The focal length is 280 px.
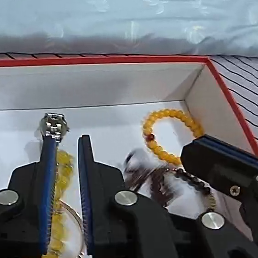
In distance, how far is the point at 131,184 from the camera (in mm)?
243

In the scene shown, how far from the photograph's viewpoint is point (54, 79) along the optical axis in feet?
0.753

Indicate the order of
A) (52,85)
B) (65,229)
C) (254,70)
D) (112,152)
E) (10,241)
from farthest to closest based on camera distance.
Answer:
1. (254,70)
2. (112,152)
3. (52,85)
4. (65,229)
5. (10,241)

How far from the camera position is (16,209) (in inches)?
3.01

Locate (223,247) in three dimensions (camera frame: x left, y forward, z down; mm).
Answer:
(-26, 68, 32)

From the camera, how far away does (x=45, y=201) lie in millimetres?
83

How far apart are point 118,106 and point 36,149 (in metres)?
0.093

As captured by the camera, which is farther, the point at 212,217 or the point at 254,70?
the point at 254,70

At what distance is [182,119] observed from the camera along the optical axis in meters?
0.295

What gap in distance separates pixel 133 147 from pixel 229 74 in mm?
185

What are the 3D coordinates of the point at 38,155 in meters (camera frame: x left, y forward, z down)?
(0.077, 0.234, 0.024)

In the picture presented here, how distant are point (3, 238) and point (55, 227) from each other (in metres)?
0.144

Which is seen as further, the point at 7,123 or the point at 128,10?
the point at 128,10

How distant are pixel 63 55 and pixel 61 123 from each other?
96 millimetres

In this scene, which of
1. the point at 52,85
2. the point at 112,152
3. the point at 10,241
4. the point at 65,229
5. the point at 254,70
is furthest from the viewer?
the point at 254,70

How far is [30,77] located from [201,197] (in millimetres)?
187

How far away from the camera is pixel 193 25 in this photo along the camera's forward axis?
342 mm

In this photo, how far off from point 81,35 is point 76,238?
0.200 meters

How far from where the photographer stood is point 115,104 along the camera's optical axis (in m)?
0.283

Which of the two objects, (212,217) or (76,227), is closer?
(212,217)

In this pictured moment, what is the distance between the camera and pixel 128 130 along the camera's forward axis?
273mm

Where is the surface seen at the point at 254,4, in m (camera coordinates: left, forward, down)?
(-0.249, 0.459, -0.214)

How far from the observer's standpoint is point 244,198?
117 mm
